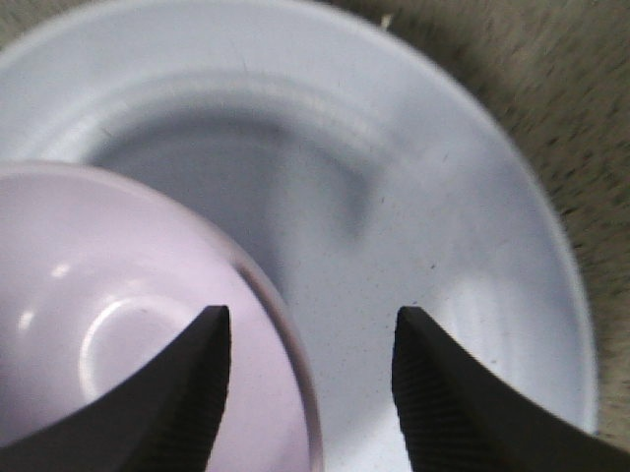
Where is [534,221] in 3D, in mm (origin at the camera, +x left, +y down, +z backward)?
(-58, -1, -136)

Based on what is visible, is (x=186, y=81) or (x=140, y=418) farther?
(x=186, y=81)

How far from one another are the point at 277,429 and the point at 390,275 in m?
0.059

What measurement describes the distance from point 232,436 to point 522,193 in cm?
11.5

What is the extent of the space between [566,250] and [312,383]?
0.084 m

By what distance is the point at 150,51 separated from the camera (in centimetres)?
15.2

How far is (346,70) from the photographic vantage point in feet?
0.480

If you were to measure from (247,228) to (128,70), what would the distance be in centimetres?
6.2

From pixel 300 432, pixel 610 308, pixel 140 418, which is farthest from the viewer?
pixel 610 308

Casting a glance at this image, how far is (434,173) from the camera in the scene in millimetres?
147

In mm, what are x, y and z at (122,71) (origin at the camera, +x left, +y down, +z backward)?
(63, -49, -155)

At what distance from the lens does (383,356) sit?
156 millimetres

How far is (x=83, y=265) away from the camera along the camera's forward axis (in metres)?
0.162

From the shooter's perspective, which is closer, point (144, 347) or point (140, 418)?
point (140, 418)

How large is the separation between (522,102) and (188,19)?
10.6 centimetres

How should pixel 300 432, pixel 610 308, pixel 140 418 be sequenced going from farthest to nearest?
pixel 610 308 > pixel 300 432 > pixel 140 418

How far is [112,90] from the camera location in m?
0.157

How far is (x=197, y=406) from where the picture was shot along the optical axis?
3.65 inches

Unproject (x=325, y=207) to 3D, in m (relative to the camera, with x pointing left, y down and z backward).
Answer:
(-0.001, -0.006, -0.156)

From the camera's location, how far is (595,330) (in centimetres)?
15.6

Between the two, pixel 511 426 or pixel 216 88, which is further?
pixel 216 88

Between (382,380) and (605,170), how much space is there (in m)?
0.095

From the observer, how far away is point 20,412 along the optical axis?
0.531ft
